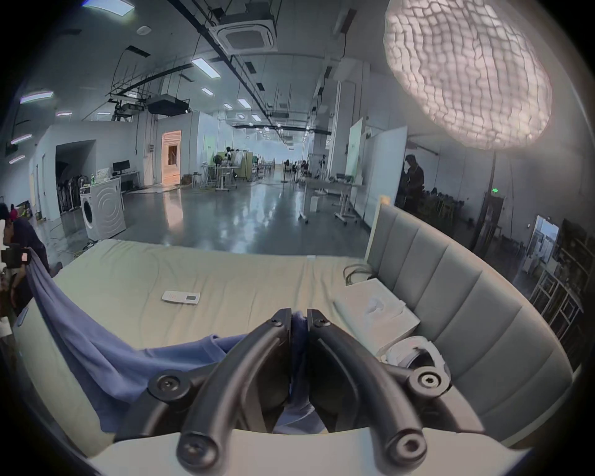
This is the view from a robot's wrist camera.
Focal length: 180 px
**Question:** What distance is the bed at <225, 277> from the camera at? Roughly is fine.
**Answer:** 0.8 m.

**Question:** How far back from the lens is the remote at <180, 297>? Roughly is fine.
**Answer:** 0.6 m.

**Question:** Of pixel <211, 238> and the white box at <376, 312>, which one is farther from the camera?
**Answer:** Pixel <211, 238>.

